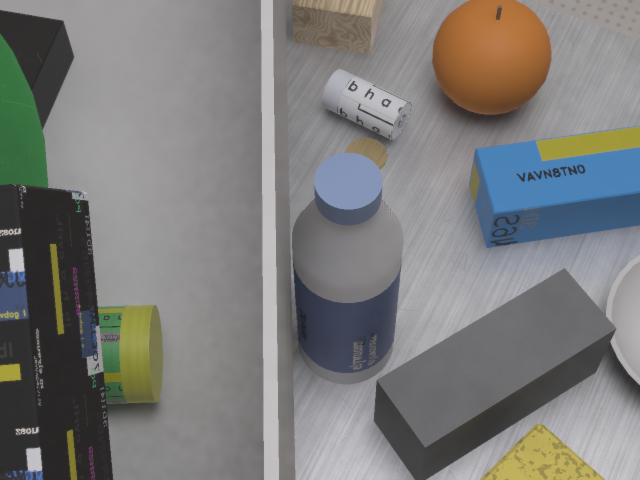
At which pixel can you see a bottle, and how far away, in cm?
[347,272], 52.4 cm

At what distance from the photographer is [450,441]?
1.854ft

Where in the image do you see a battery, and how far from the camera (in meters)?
[366, 104], 0.693 meters

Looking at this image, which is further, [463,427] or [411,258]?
[411,258]

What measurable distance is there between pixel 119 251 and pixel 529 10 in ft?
0.926

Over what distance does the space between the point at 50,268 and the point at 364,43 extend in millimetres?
447

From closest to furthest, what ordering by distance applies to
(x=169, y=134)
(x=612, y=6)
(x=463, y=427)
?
(x=463, y=427), (x=169, y=134), (x=612, y=6)

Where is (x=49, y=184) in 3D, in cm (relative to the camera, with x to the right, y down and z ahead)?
(-16.4, -3.4, 69.0)

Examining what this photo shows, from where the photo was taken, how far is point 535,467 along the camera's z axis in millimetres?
556

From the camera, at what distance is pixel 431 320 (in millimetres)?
643

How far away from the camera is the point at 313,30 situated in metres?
0.734

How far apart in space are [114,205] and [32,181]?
168 millimetres

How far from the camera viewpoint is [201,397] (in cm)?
61.7

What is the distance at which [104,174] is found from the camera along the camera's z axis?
694mm

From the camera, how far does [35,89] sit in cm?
68.8

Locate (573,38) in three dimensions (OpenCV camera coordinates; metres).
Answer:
(0.166, -0.132, 0.748)

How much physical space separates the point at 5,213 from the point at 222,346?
0.337 metres

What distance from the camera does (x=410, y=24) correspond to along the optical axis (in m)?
0.756

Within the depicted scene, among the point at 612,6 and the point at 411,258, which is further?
the point at 612,6
